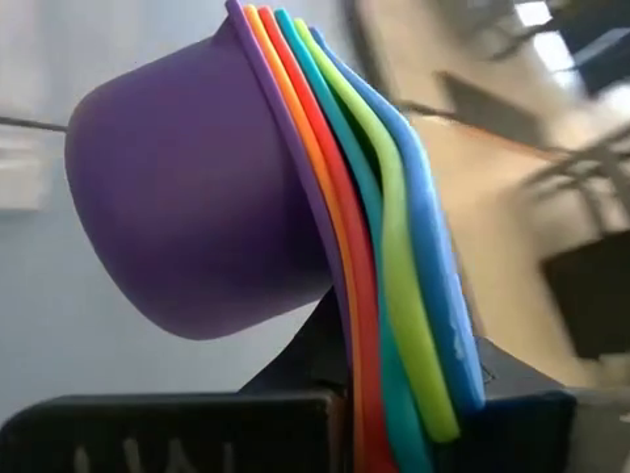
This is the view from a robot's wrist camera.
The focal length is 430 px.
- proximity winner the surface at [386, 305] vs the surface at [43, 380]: The surface at [386, 305].
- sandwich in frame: No.
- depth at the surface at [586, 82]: 410 centimetres.
